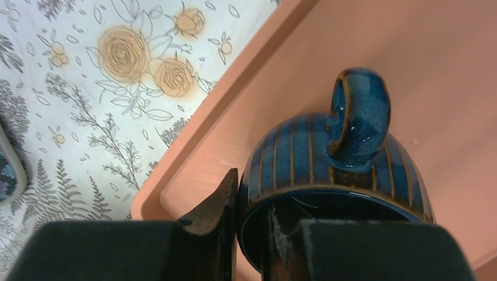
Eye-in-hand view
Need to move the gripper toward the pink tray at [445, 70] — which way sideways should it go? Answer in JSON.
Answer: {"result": "right"}
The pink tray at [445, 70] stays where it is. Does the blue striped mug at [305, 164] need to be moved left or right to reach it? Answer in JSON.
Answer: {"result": "right"}
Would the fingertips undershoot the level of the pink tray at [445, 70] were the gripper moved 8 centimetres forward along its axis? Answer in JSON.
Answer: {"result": false}
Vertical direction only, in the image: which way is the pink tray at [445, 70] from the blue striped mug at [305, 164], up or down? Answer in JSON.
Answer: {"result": "up"}
